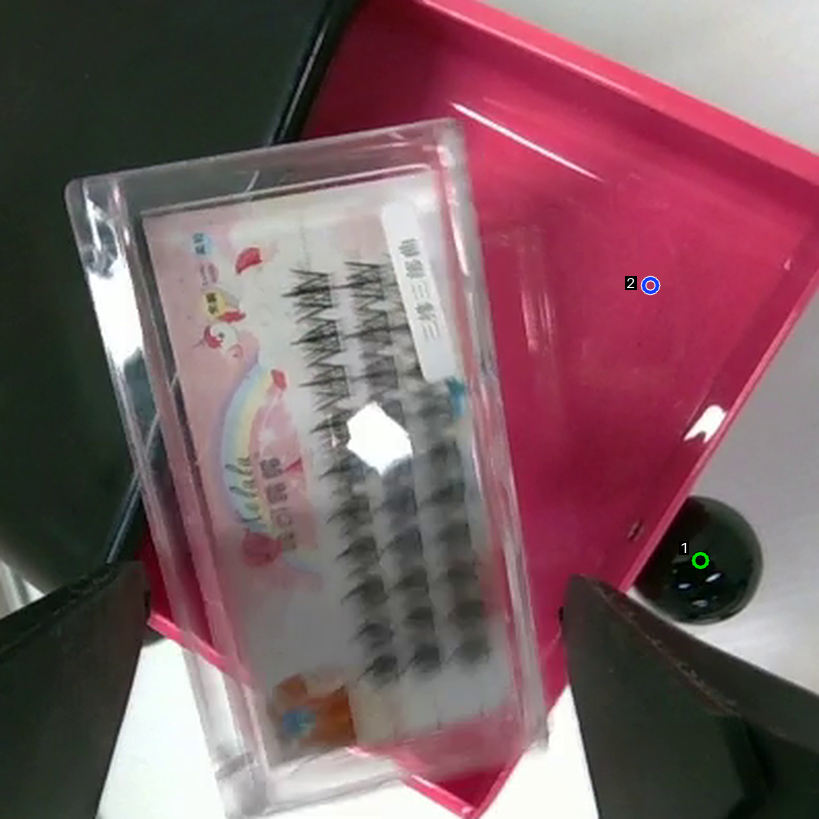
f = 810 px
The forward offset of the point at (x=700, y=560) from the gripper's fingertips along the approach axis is 24mm.
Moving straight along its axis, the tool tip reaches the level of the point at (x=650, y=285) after 84mm.
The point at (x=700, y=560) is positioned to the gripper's right.
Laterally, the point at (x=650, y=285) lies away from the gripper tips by 71mm to the right.
